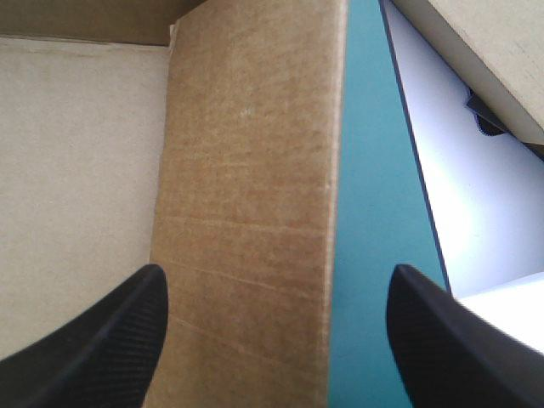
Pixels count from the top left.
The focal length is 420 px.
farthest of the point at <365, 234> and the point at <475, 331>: the point at <365, 234>
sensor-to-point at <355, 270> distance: 21 cm
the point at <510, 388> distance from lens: 6 cm
